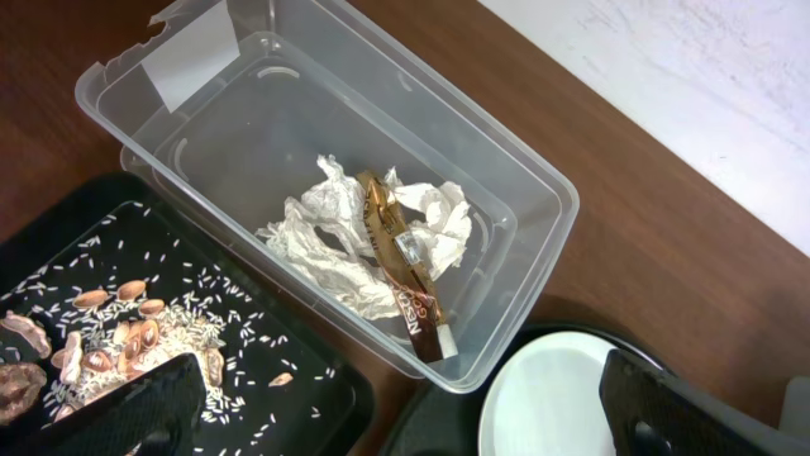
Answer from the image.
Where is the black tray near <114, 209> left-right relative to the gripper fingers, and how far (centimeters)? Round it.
23 centimetres left
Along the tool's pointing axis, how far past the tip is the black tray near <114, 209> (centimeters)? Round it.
Around 23 centimetres
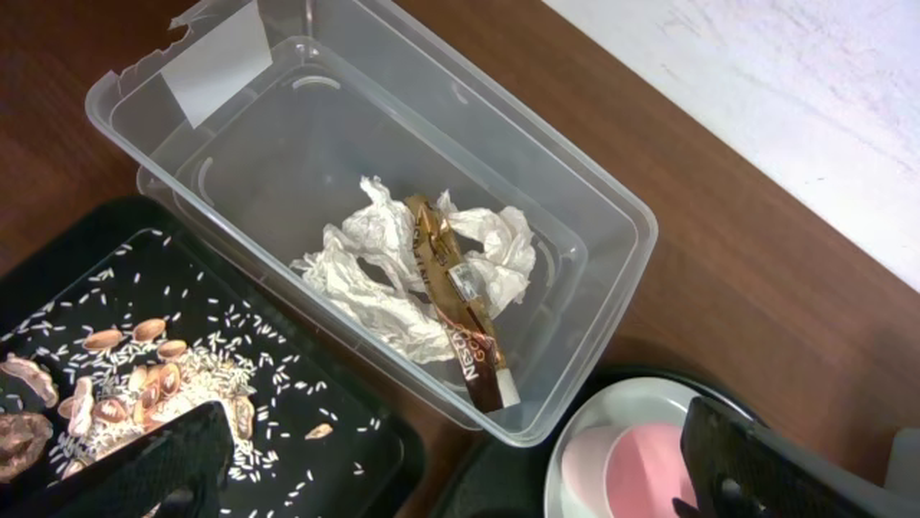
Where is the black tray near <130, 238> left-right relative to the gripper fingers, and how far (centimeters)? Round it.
23 centimetres left
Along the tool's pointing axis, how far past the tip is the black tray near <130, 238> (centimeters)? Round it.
Around 23 centimetres
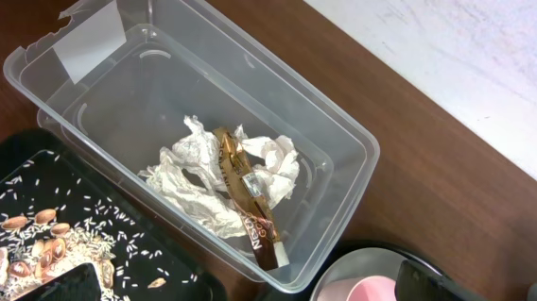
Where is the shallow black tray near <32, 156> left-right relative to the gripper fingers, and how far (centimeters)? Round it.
23 centimetres left
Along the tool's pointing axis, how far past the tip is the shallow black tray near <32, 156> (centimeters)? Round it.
Around 23 centimetres
